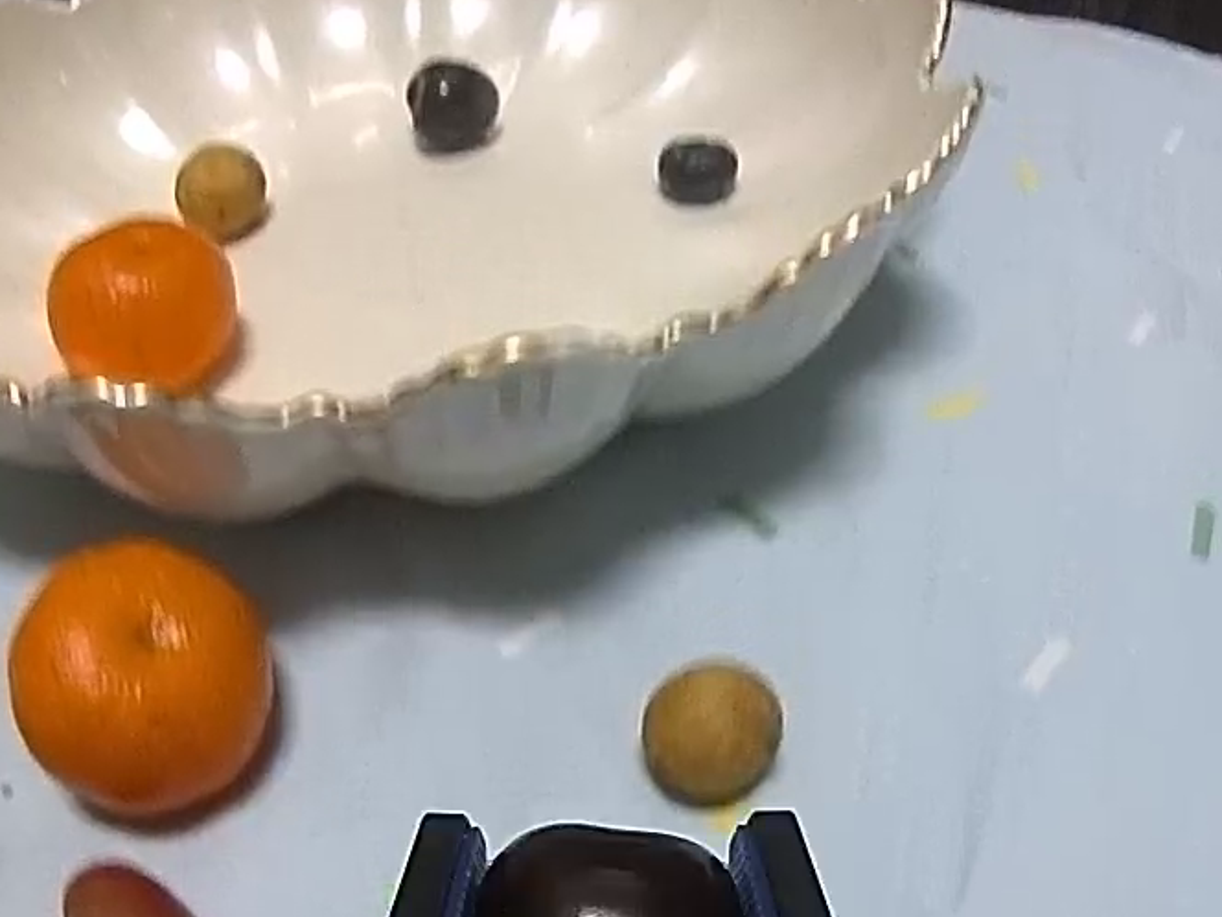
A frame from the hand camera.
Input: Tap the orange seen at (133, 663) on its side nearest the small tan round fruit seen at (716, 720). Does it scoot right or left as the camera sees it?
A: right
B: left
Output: B
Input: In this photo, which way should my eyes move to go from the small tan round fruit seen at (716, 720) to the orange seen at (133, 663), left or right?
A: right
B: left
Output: B
